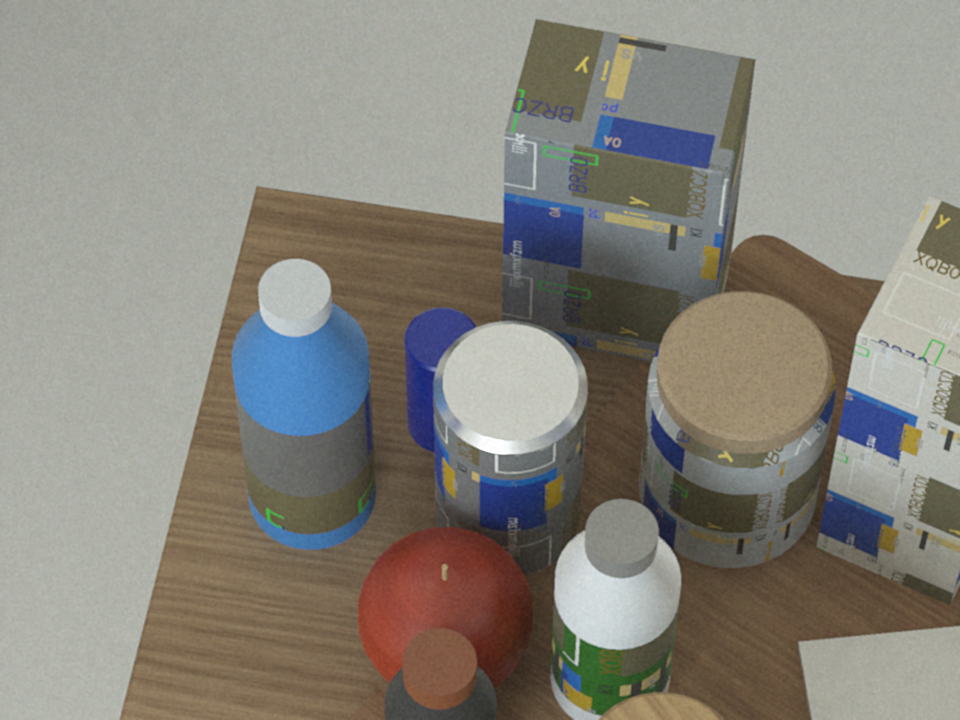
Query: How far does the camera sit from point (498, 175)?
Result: around 2.68m
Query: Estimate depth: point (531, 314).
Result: around 1.55m
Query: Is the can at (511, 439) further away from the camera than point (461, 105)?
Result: nope
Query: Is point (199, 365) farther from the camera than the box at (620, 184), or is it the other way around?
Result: point (199, 365)
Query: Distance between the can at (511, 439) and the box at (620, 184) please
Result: around 0.13m
